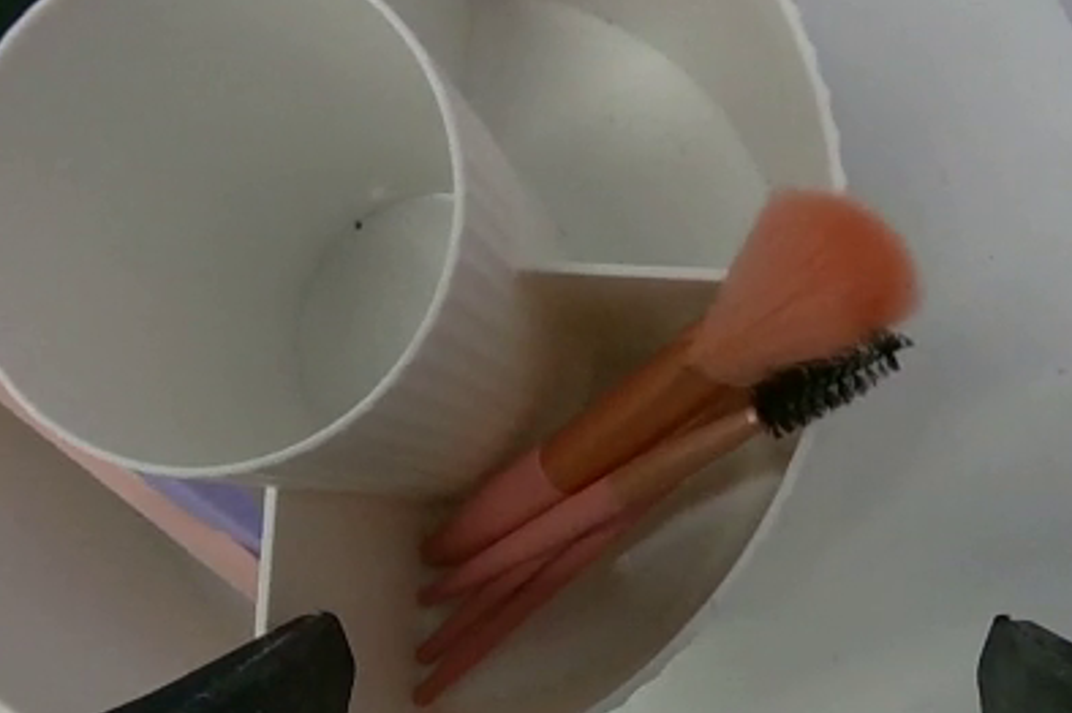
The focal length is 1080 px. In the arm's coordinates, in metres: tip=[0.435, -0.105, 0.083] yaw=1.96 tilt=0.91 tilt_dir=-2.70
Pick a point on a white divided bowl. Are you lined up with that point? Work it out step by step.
White divided bowl: at (602, 12)
Where the gripper would land, going straight down: (691, 607)
Offset right in the picture ~ -0.016 m
Offset up in the picture ~ 0.118 m
Picture right, in the arm's axes = (cos(yaw), sin(yaw)) = (cos(1.96), sin(1.96)) = (-0.379, 0.925)
Picture up, in the arm's axes = (-sin(yaw), cos(yaw)) = (-0.925, -0.379)
Move = offset right * picture right + offset up * picture up = -0.016 * (-0.379, 0.925) + 0.118 * (-0.925, -0.379) = (-0.103, -0.060) m
New position = tip + move = (0.435, -0.105) + (-0.103, -0.060) = (0.332, -0.165) m
Distance to move = sqrt((-0.103)**2 + (-0.060)**2) = 0.119 m
Lined up (within 0.02 m)? 0.119 >= 0.02, so no
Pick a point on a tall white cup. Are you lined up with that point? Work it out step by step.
Tall white cup: at (221, 129)
Where the gripper would land, going straight down: (691, 607)
Offset right in the picture ~ -0.060 m
Offset up in the picture ~ 0.072 m
Picture right, in the arm's axes = (cos(yaw), sin(yaw)) = (cos(1.96), sin(1.96)) = (-0.379, 0.925)
Picture up, in the arm's axes = (-sin(yaw), cos(yaw)) = (-0.925, -0.379)
Move = offset right * picture right + offset up * picture up = -0.060 * (-0.379, 0.925) + 0.072 * (-0.925, -0.379) = (-0.044, -0.083) m
New position = tip + move = (0.435, -0.105) + (-0.044, -0.083) = (0.391, -0.188) m
Distance to move = sqrt((-0.044)**2 + (-0.083)**2) = 0.094 m
Lined up (within 0.02 m)? 0.094 >= 0.02, so no
